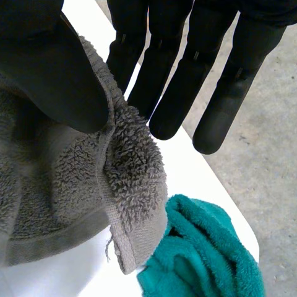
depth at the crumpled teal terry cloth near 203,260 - 25 centimetres
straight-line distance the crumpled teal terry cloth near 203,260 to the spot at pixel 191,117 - 44 centimetres
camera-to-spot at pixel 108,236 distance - 25 centimetres
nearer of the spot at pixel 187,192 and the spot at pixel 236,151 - the spot at pixel 187,192
